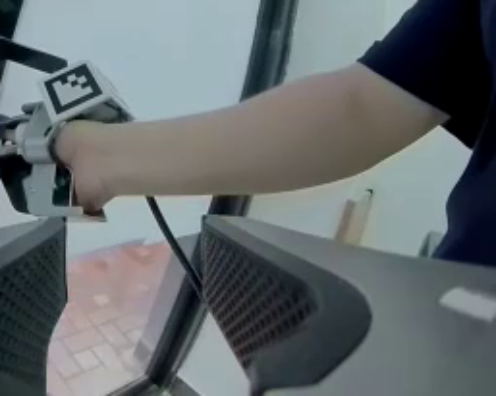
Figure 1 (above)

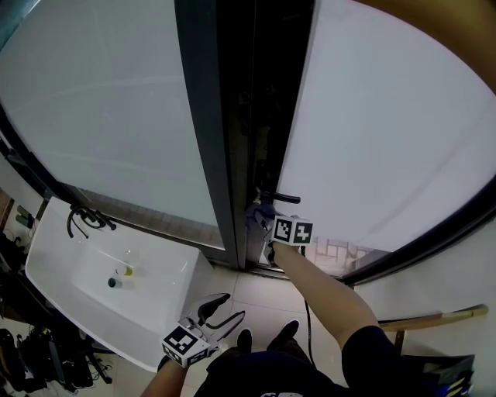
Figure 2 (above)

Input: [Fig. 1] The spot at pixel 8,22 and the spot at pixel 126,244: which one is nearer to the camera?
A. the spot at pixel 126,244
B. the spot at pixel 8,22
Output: B
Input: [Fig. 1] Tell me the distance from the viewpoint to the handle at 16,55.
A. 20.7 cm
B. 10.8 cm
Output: A
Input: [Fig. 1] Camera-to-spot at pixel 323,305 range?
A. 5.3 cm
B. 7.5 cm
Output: A
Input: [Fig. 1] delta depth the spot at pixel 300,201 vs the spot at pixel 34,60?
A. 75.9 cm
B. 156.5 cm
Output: A
